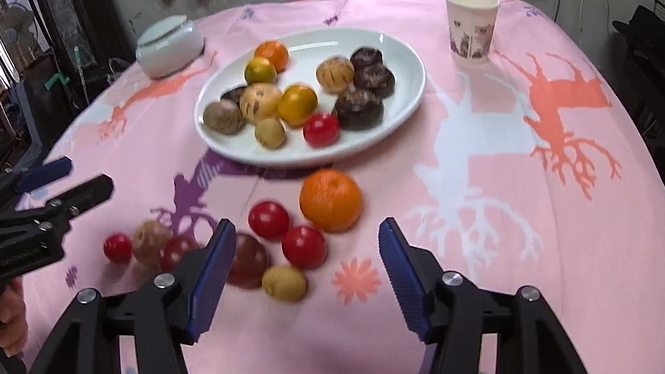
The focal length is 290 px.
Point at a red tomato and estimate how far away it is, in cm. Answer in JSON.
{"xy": [304, 246], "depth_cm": 17.4}
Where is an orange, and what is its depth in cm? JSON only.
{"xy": [330, 199], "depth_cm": 18.8}
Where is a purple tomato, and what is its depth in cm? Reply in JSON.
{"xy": [248, 258], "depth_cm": 16.9}
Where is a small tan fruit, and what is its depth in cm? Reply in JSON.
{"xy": [284, 283], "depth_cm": 16.1}
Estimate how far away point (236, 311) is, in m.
0.171
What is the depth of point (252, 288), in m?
0.182
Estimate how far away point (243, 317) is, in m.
0.167
